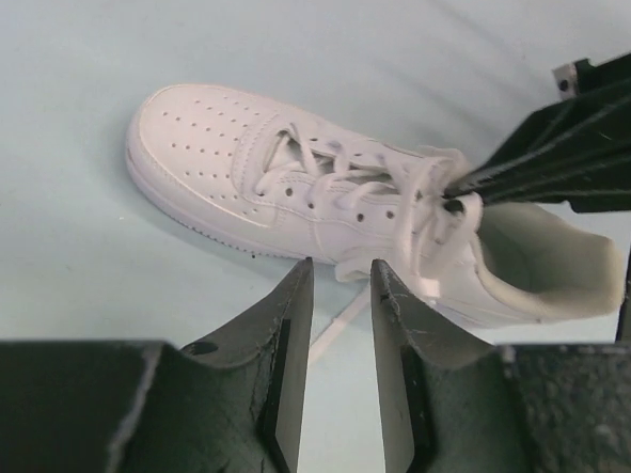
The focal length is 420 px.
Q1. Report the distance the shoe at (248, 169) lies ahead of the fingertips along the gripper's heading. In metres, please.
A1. Estimated 0.074 m.

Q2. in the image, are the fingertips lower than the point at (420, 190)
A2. Yes.

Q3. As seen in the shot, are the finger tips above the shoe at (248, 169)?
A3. No.

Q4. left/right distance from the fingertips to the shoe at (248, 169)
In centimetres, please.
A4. My estimate is 4.7 cm to the left.

